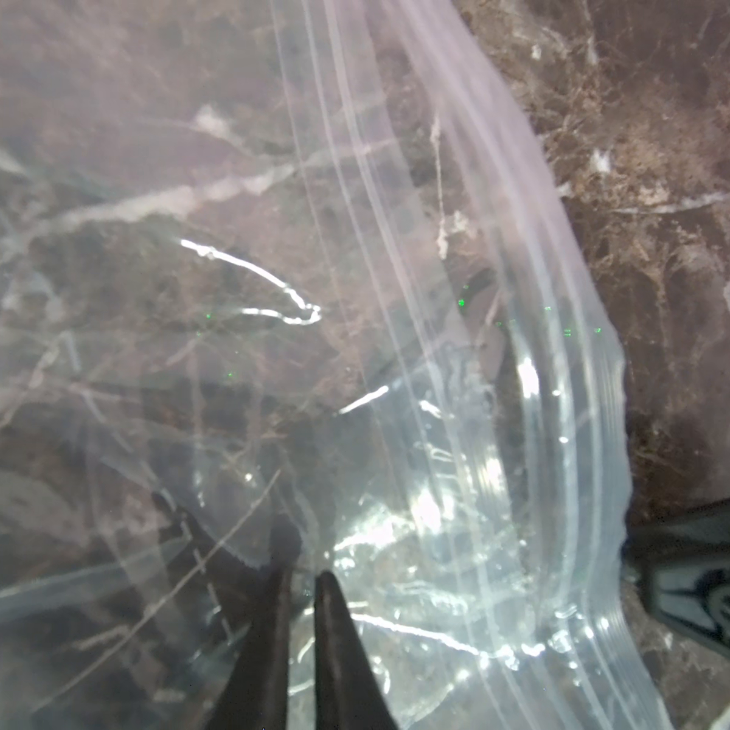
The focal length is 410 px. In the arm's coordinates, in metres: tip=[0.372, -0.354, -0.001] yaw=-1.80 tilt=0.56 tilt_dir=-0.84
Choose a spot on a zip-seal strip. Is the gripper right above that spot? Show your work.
Zip-seal strip: pixel (553, 317)
Going straight down, the gripper lands at: (305, 593)
Error right in the picture ≈ 0.072 m
Error up in the picture ≈ 0.061 m
Picture right, in the arm's axes = (cos(yaw), sin(yaw)) = (cos(-1.80), sin(-1.80)) = (-0.227, -0.974)
Picture up, in the arm's axes = (-sin(yaw), cos(yaw)) = (0.974, -0.227)
Move = error right × picture right + error up × picture up = 0.072 × (-0.227, -0.974) + 0.061 × (0.974, -0.227) = (0.043, -0.084) m
New position = tip + move = (0.372, -0.354) + (0.043, -0.084) = (0.415, -0.438) m
Distance to move = √(0.043² + (-0.084)²) = 0.094 m
Lined up (within 0.02 m)? 0.094 ≥ 0.02, so no
